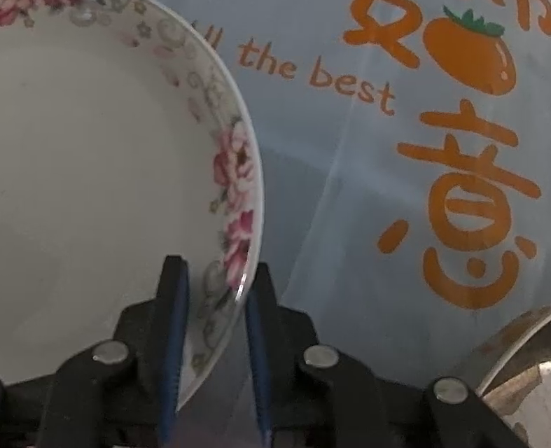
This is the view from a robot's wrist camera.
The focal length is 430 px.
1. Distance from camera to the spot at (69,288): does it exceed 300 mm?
No.
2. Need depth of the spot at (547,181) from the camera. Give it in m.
Its depth is about 0.181 m.
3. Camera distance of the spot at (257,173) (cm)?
Roughly 11.7 cm from the viewpoint.
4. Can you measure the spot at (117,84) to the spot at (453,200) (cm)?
My estimate is 14.2 cm.
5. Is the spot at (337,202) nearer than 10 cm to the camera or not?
No.
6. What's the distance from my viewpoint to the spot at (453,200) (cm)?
Maybe 17.2 cm.
